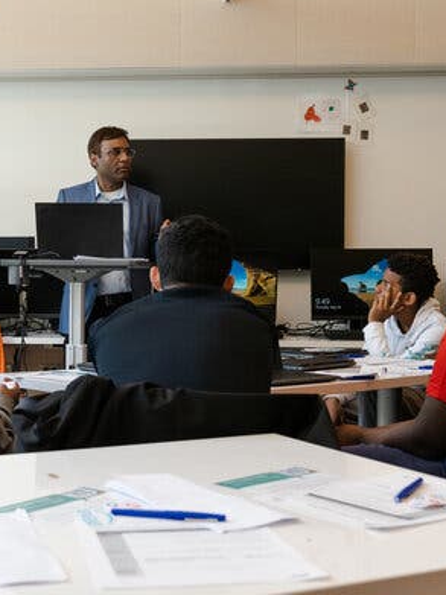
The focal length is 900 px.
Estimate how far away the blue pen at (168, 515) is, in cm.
103.8
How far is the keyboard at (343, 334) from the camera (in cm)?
470.3
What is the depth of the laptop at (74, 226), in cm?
372.5
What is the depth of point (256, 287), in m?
4.902
